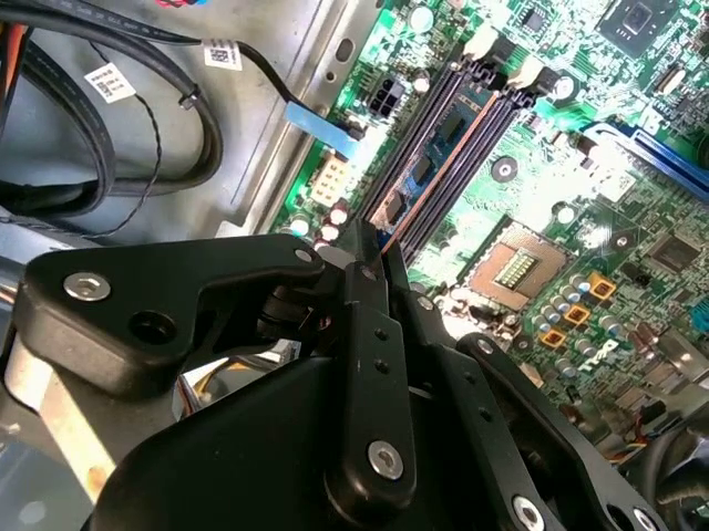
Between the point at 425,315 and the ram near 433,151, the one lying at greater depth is the ram near 433,151.
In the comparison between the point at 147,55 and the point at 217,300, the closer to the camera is the point at 217,300.
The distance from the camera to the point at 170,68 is 16.8 centimetres.
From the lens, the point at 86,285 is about 6.9 centimetres away.
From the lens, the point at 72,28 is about 14.7 centimetres away.
